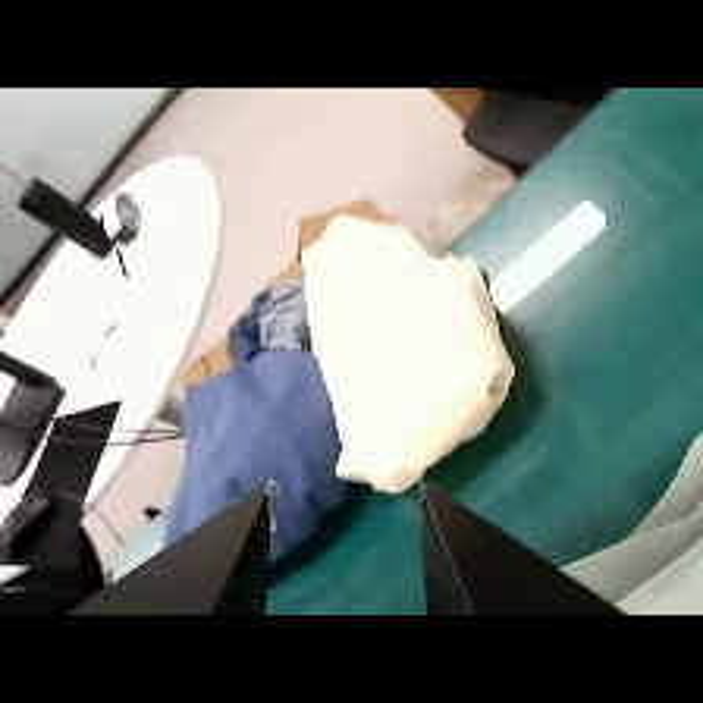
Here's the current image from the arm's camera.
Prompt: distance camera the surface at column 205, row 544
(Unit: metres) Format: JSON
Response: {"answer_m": 0.130}

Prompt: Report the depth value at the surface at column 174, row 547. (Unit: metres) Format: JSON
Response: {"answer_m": 0.129}

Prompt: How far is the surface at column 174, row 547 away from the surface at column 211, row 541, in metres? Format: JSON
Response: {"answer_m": 0.007}

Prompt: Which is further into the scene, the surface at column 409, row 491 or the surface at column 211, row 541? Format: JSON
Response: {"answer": "surface at column 409, row 491"}

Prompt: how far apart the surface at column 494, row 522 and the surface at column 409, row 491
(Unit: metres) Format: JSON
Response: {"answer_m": 0.069}

